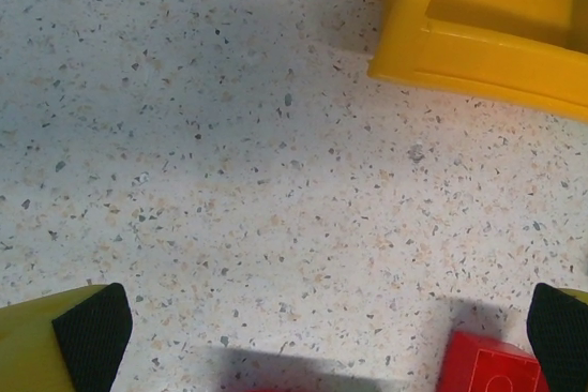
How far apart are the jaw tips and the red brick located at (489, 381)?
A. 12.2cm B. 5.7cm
A
